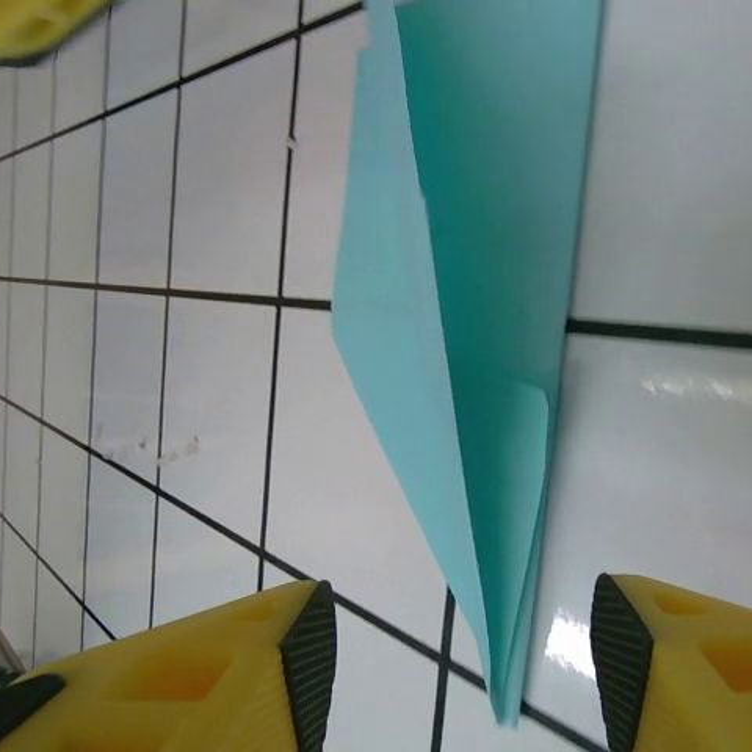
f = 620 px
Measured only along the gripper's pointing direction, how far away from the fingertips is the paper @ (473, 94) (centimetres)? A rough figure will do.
About 12 cm.
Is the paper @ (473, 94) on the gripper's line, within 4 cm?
No
